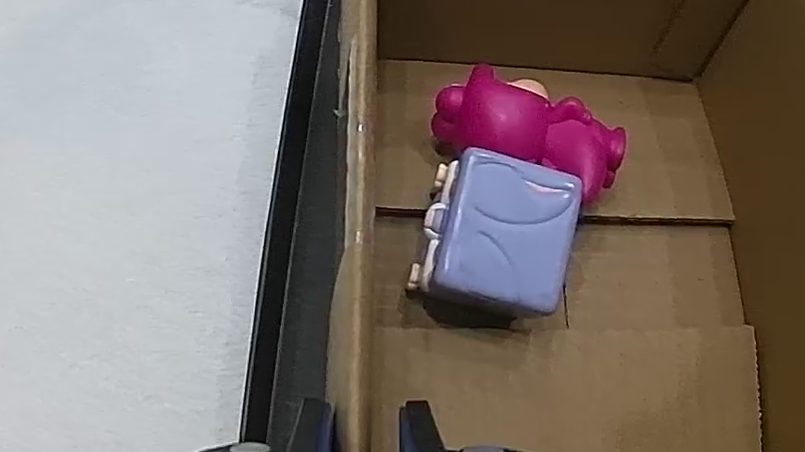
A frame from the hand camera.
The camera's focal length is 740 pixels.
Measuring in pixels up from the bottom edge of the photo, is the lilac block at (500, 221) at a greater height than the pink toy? no
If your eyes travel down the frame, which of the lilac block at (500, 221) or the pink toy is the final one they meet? the lilac block
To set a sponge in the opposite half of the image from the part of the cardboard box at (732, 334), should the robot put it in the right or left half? left
